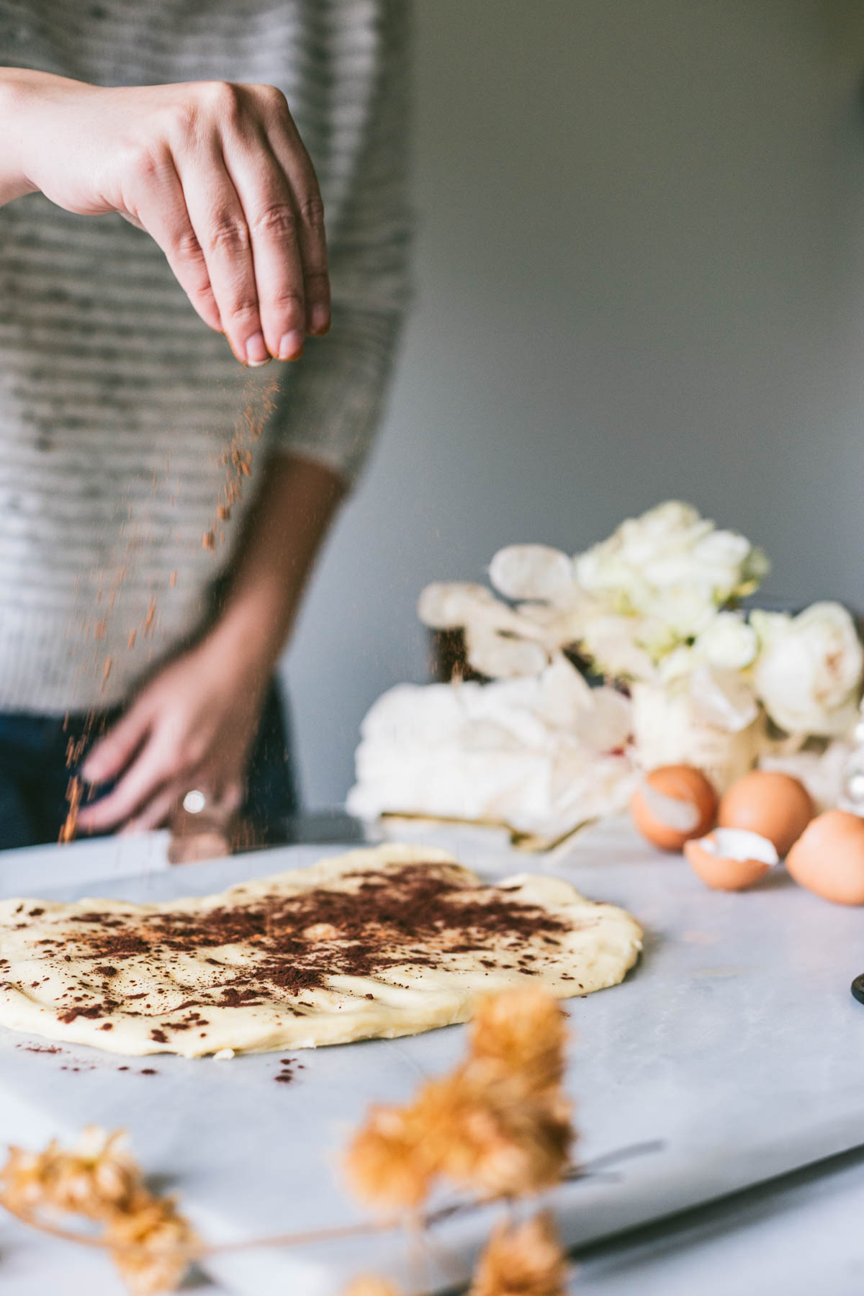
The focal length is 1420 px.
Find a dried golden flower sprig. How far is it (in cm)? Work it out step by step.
Pixel: (478, 1114)
Endpoints: (372, 1204), (564, 1041)
Apparent size = √((564 − 372)² + (1204 − 1041)²) = 252 px
Physical size ≈ 6.8 cm
Depth = focal length × physical size / apparent size = 1420 × 6.8 / 252 = 38.3 cm
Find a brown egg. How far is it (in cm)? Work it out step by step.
Pixel: (731, 858)
Endpoints: (687, 860), (779, 857)
Apparent size = √((779 − 687)² + (860 − 857)²) = 92 px
Physical size ≈ 4.6 cm
Depth = focal length × physical size / apparent size = 1420 × 4.6 / 92 = 71.0 cm
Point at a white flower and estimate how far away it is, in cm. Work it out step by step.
Pixel: (672, 568)
Endpoints: (574, 565), (766, 568)
Apparent size = √((766 − 574)² + (568 − 565)²) = 192 px
Physical size ≈ 11.0 cm
Depth = focal length × physical size / apparent size = 1420 × 11.0 / 192 = 81.4 cm
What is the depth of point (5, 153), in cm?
71.7
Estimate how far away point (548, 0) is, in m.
1.056
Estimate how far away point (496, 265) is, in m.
1.061
